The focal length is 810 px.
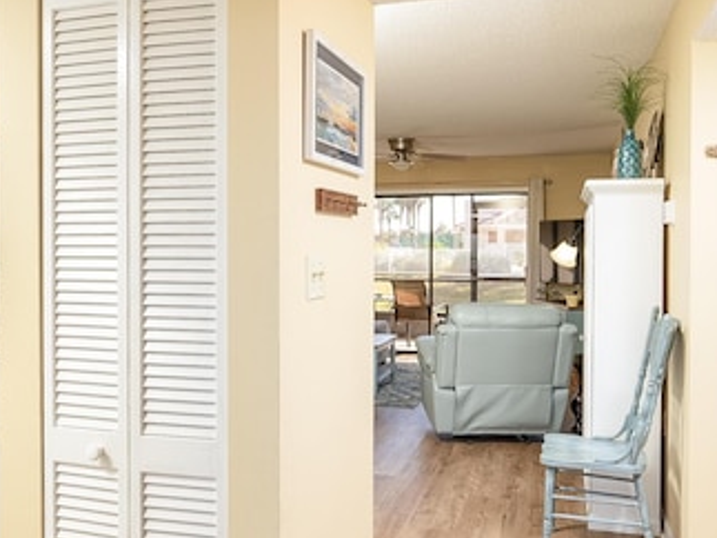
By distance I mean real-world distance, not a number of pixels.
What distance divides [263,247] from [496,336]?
3896mm

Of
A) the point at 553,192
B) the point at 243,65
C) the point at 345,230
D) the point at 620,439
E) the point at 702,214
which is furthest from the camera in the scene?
the point at 553,192

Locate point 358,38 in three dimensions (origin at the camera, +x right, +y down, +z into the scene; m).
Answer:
(0.00, -0.68, 2.40)

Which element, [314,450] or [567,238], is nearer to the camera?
[314,450]

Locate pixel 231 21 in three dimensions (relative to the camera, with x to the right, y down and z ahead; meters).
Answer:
(-0.28, -0.55, 1.79)

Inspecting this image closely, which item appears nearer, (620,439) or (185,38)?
(185,38)

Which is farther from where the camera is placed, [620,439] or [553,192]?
[553,192]

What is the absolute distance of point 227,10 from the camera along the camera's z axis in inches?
70.9

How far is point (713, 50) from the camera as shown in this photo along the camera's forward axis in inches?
126

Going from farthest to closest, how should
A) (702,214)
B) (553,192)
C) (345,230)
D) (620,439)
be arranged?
(553,192), (620,439), (702,214), (345,230)

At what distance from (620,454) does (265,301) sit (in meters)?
2.35

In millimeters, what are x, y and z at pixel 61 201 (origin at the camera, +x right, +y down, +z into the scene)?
(-732, -166, 1934)

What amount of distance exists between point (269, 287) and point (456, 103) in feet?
14.5

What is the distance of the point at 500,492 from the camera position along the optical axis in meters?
4.61

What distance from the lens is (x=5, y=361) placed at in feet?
6.50

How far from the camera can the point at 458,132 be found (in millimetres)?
7359

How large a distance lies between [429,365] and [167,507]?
162 inches

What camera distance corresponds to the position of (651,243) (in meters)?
3.87

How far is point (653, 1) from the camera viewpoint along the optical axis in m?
3.69

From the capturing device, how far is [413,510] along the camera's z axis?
425cm

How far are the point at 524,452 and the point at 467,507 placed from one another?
1.36 meters

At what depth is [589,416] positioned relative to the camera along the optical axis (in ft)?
13.1

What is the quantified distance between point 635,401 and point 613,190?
97 cm
